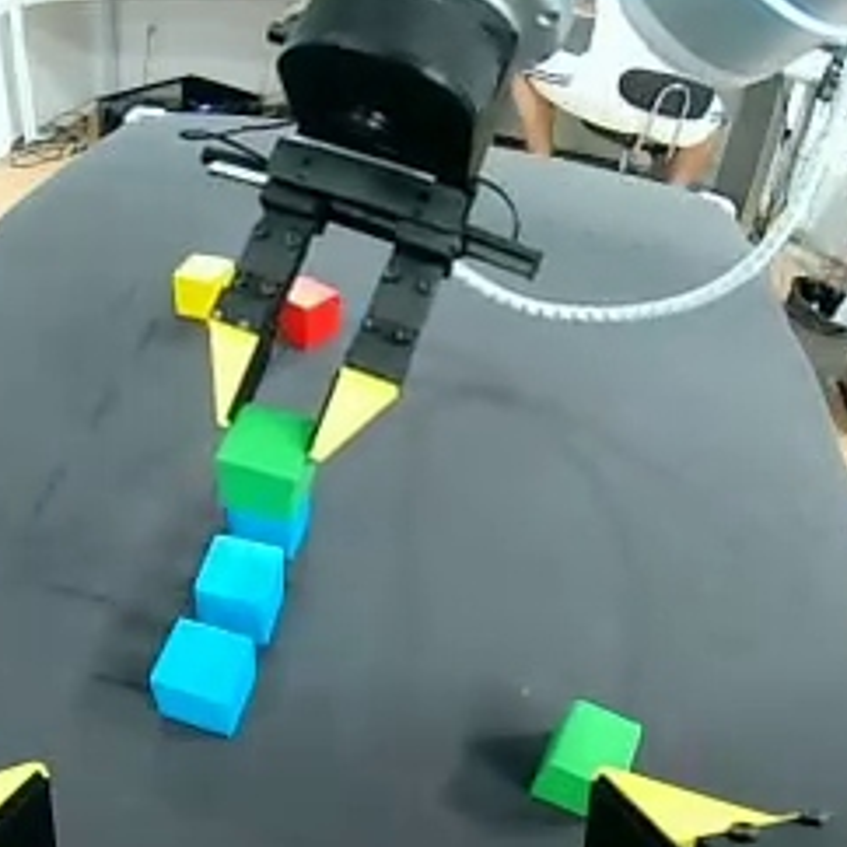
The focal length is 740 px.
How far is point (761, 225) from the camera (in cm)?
226.4
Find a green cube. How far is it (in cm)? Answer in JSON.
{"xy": [600, 740], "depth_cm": 24.5}
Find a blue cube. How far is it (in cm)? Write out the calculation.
Location: (201, 677)
Opposite edges: (189, 721), (218, 628)
Size in pixels = √((218 − 189)² + (721 − 628)²) = 97 px
True size ≈ 3.7 cm
Depth = focal length × true size ÷ size in pixels = 740 × 3.7 ÷ 97 = 28.2 cm
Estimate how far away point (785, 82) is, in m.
1.849
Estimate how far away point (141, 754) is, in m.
0.268
